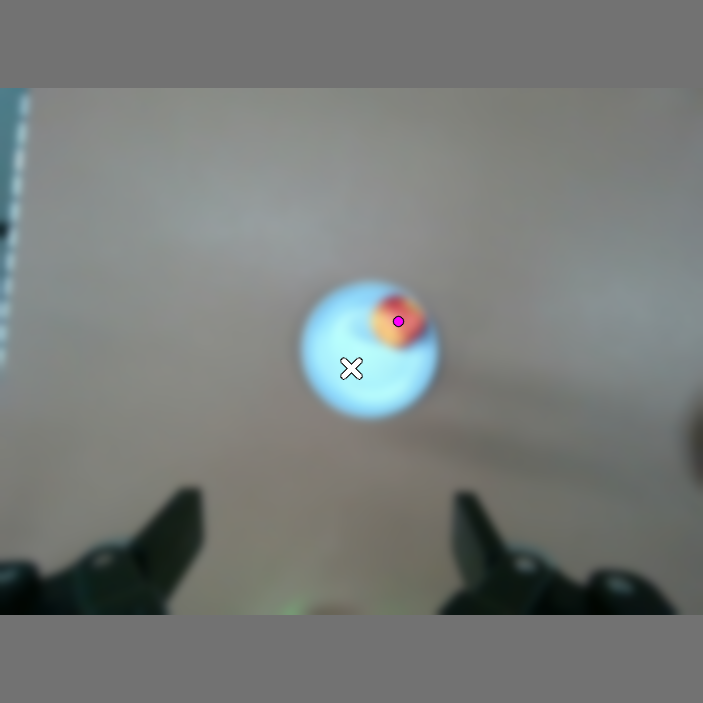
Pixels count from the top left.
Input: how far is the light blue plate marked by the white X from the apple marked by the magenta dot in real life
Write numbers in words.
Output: twelve centimetres
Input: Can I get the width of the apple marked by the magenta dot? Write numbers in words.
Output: seven centimetres
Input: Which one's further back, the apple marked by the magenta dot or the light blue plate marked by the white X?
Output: the light blue plate
